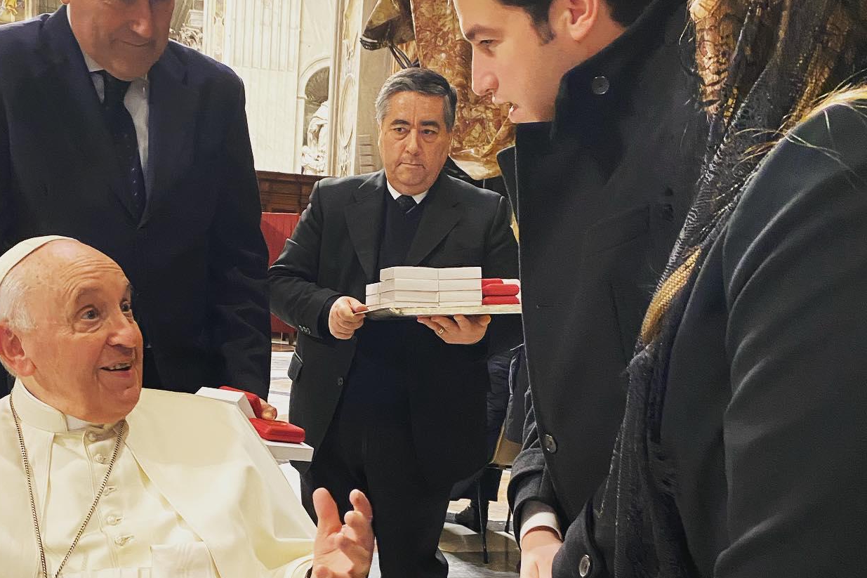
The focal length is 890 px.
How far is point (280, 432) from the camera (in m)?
2.023
